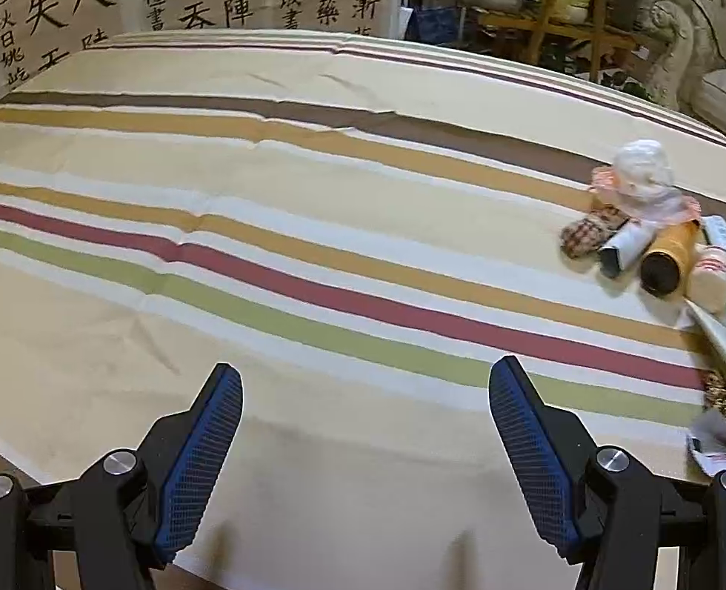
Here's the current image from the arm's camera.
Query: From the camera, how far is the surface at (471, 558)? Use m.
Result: It's roughly 0.120 meters from the lens.
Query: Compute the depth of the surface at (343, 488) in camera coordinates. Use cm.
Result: Maybe 13.5 centimeters.
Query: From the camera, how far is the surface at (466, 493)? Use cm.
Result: Somewhere near 13.4 centimeters.
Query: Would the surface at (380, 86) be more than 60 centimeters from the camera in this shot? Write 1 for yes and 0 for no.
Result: 0
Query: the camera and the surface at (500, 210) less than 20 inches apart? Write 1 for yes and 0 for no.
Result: 1
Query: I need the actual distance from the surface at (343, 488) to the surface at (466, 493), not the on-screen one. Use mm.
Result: It's about 39 millimeters.
